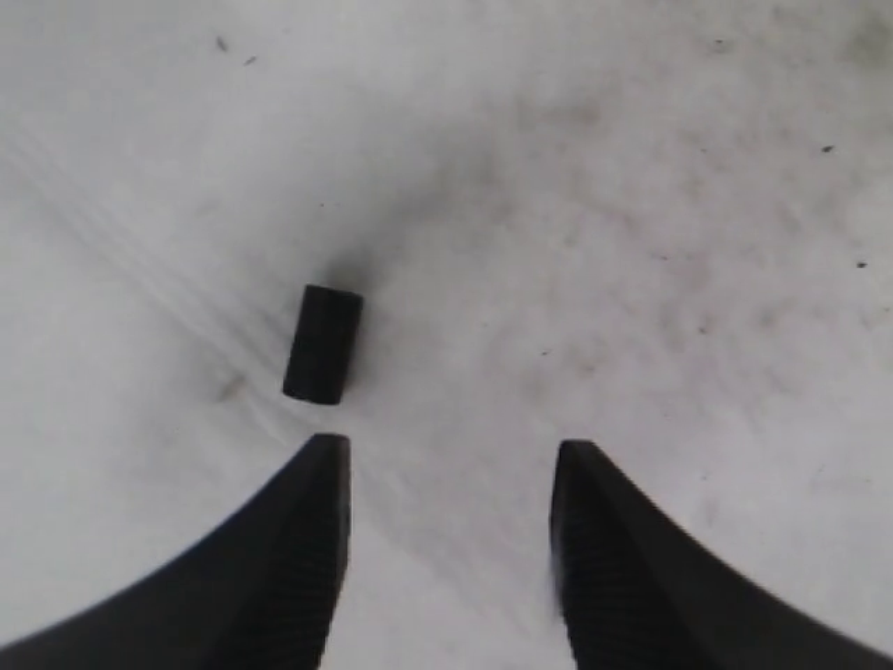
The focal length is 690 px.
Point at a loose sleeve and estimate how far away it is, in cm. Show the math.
Pixel: (323, 345)
Edges: (310, 402), (336, 291)
Span in pixels = √((336 − 310)² + (402 − 291)²) = 114 px
Physical span ≈ 3.3 cm
Distance from the camera = focal length × physical span ÷ span in pixels = 690 × 3.3 ÷ 114 = 20.0 cm
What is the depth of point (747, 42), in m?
0.22
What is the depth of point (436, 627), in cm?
21.0
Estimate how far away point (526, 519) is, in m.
0.21
